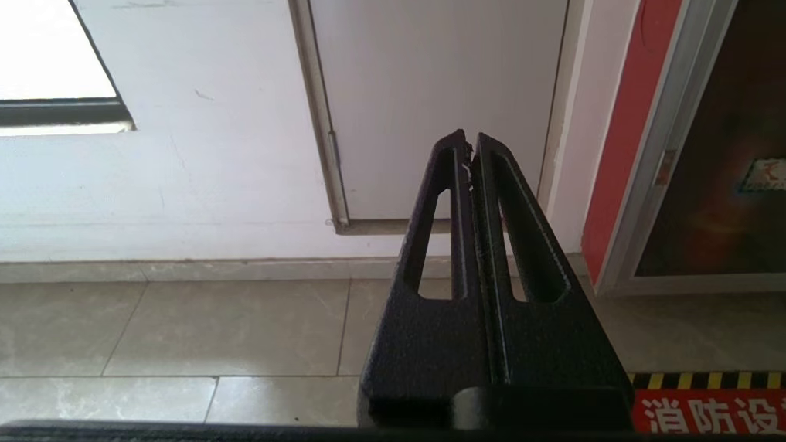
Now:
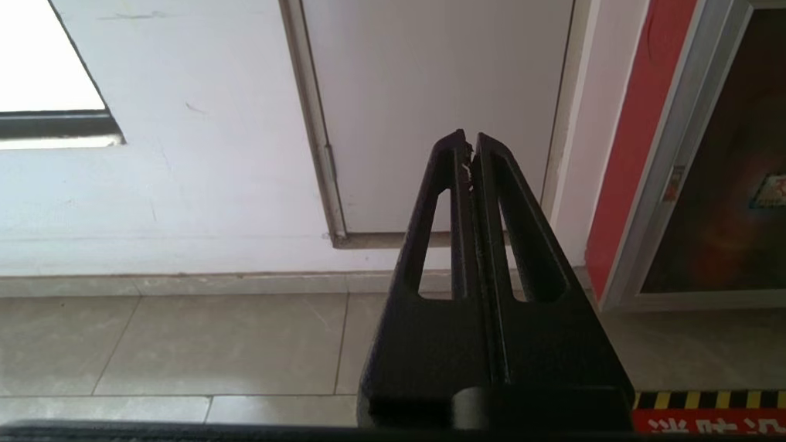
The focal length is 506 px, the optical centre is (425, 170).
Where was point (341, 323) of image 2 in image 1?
[344, 307]
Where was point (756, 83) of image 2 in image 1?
[743, 69]
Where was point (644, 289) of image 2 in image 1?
[638, 272]
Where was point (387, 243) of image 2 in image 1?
[388, 229]
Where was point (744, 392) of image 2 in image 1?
[735, 374]
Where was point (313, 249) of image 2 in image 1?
[316, 236]
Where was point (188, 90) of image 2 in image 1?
[197, 77]
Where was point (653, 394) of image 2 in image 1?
[647, 375]
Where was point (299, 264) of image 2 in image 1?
[303, 250]
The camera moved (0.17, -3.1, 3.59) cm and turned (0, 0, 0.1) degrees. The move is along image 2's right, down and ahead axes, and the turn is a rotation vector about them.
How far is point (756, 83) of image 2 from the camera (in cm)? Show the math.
Same point in image 1: (743, 69)
Lens distortion: small
Corrected for the turn = (743, 69) rotated by (0, 0, -0.1) degrees = (743, 68)
Disparity in y = 68 - 83 = -15 px
Pixels from centre = 68 - 170 = -102 px
Depth = (focal length × move down - pixels from centre × move ahead) / disparity = (506 × (-3.1) - (-102) × 3.59) / (-15) = (-1568.6 - (-366.18)) / (-15) = -1202.42 / (-15) = 80.2 cm
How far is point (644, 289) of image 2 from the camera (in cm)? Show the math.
Same point in image 1: (638, 272)
Lens distortion: small
Corrected for the turn = (638, 272) rotated by (0, 0, -0.1) degrees = (638, 272)
Disparity in y = 272 - 289 = -17 px
Pixels from centre = 272 - 170 = 102 px
Depth = (focal length × move down - pixels from centre × move ahead) / disparity = (506 × (-3.1) - 102 × 3.59) / (-17) = (-1568.6 - 366.18) / (-17) = -1934.78 / (-17) = 113.8 cm
